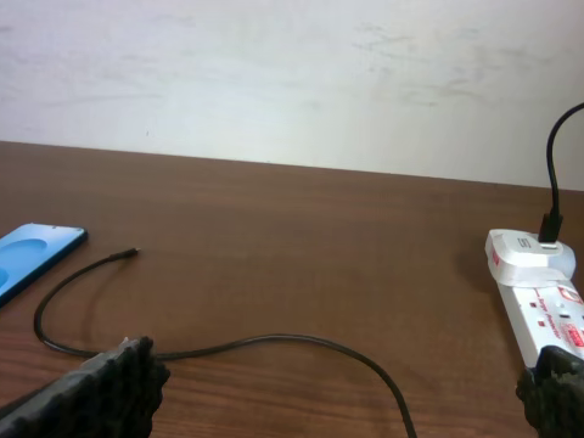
[INFO] the phone located at <12, 262> horizontal side vs hand: left
[INFO] forward gap from the jaw tips along the tool axis to the phone located at <12, 262> (inches): 9.6
